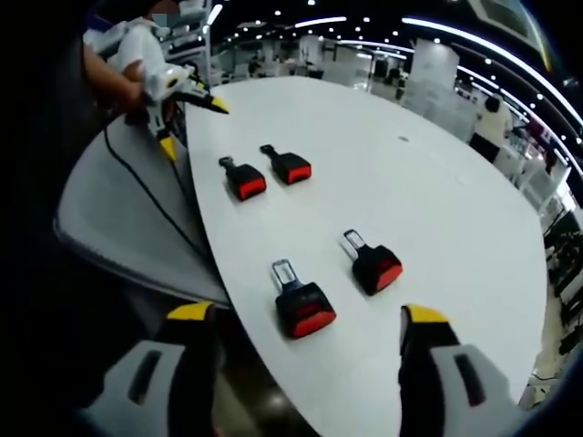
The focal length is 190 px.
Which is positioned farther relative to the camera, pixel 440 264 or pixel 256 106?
pixel 256 106

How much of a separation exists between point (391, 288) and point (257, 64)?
5.266m

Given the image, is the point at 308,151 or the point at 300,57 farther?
the point at 300,57

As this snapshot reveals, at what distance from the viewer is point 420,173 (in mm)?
388

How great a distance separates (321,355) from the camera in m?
0.160

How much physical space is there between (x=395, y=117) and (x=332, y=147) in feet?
1.794

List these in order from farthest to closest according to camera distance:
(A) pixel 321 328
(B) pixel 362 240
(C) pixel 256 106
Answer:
(C) pixel 256 106, (B) pixel 362 240, (A) pixel 321 328

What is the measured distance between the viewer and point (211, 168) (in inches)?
13.95

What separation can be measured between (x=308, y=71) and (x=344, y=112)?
436.6cm

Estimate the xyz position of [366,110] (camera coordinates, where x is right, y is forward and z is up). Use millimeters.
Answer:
(304, 707, 498)

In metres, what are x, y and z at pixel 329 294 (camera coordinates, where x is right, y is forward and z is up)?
(0.035, 0.205, -0.080)

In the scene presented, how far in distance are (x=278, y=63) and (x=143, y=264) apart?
5328mm

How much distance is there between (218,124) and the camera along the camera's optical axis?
0.532 meters

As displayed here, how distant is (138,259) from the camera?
0.113m

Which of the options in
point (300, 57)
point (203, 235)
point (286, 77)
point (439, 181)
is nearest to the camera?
point (203, 235)

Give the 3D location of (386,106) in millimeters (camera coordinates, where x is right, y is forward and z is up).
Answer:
(496, 848, 656)

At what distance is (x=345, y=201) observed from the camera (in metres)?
0.304

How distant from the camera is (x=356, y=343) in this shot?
0.167 m

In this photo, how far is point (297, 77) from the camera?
1.388 m

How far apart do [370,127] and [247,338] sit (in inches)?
25.82

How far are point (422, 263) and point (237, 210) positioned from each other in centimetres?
28.5

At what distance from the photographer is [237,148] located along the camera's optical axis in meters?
0.409

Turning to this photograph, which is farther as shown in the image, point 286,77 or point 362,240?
point 286,77
